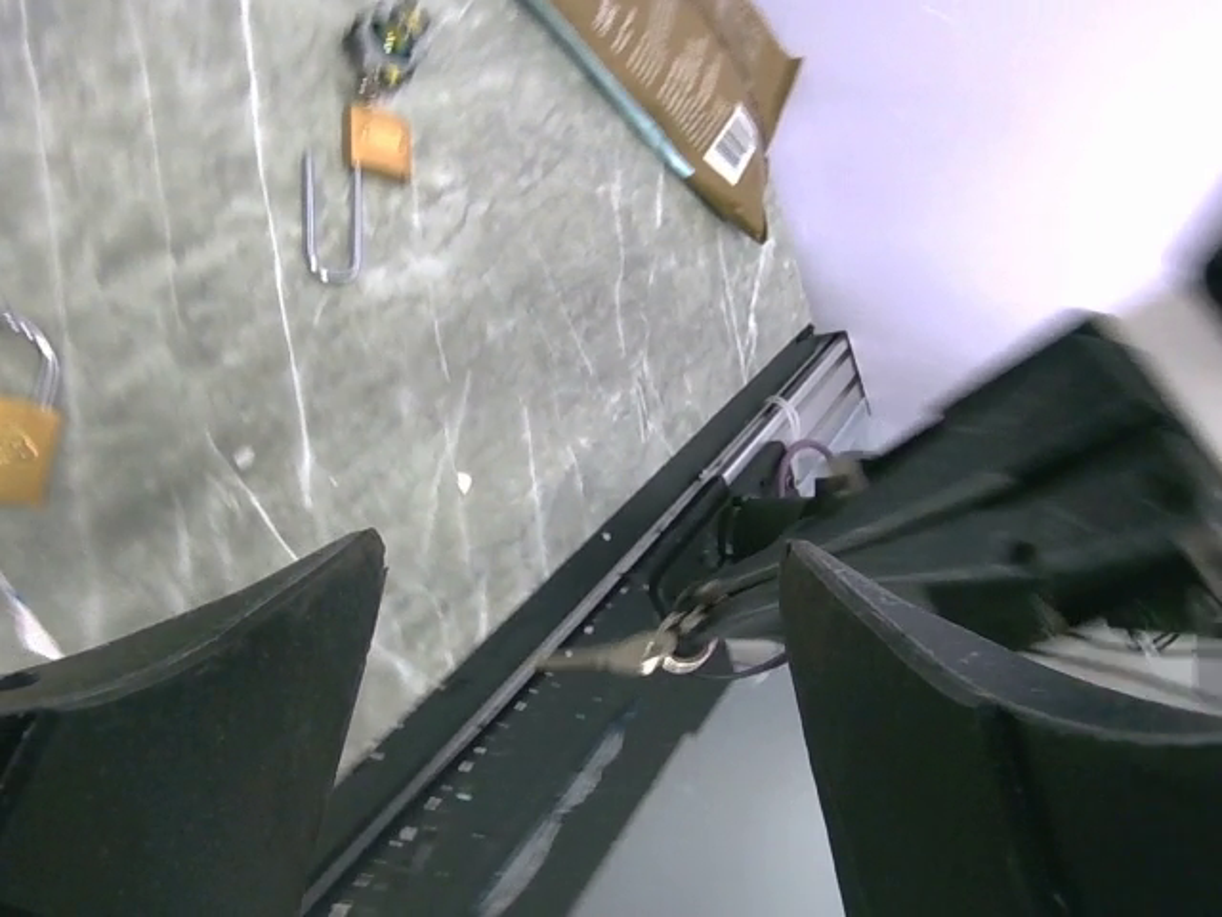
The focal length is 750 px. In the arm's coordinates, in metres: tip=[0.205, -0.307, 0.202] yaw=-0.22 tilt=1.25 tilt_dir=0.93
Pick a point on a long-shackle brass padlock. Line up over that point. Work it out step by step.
Long-shackle brass padlock: pixel (35, 438)
Where the gripper would land: (187, 560)
Error right in the picture ≈ -0.052 m
Error up in the picture ≈ 0.036 m
Picture right, in the arm's axes = (cos(yaw), sin(yaw)) = (cos(-0.22), sin(-0.22)) = (0.976, -0.218)
Picture up, in the arm's axes = (-sin(yaw), cos(yaw)) = (0.218, 0.976)
Move = error right * picture right + error up * picture up = -0.052 * (0.976, -0.218) + 0.036 * (0.218, 0.976) = (-0.043, 0.046) m
New position = tip + move = (0.205, -0.307) + (-0.043, 0.046) = (0.162, -0.261) m
Distance to move = sqrt((-0.043)^2 + 0.046^2) = 0.063 m
Lined up before the move (within 0.02 m)? 0.063 >= 0.02, so no
